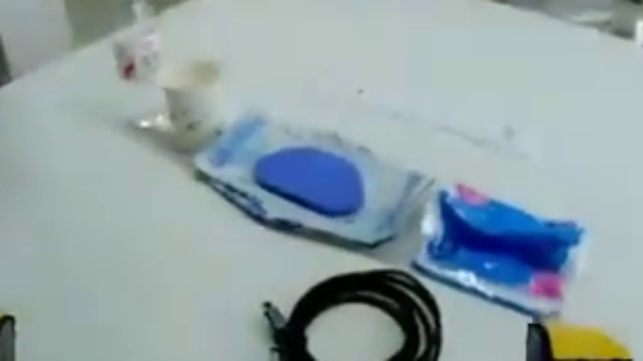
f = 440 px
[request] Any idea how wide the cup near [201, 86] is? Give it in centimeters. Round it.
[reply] 5 cm
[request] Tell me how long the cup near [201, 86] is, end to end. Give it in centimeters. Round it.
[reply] 9 cm
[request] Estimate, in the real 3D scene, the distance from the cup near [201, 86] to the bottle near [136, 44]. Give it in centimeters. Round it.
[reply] 10 cm
